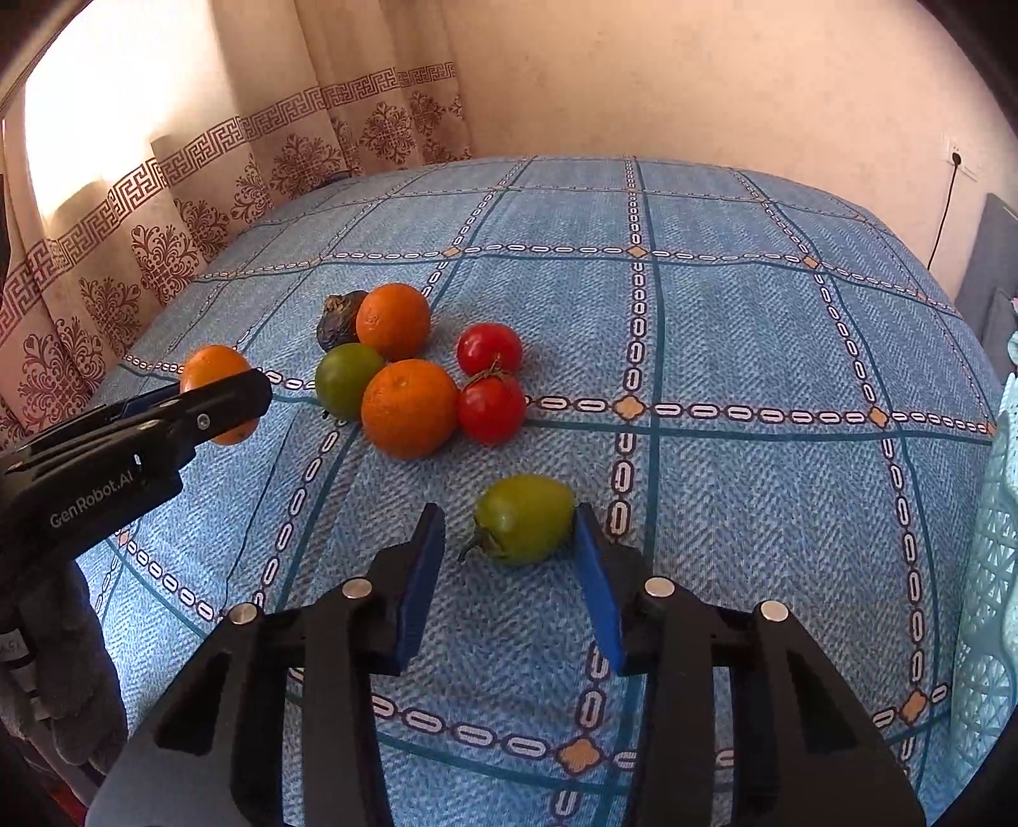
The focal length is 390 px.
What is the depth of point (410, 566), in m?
0.086
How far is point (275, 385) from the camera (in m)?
0.197
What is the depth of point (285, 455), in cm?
16.6
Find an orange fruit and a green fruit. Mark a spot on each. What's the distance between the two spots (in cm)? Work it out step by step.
Orange fruit: pixel (408, 409), depth ~ 13.8 cm
Green fruit: pixel (344, 371), depth ~ 15.6 cm
Offset in the image plane ~ 3.7 cm
Depth offset = 15.6 - 13.8 = 1.8 cm
Straight-line distance = sqrt(offset in the image plane**2 + depth offset**2) = sqrt(3.7**2 + 1.8**2) = 4.1 cm
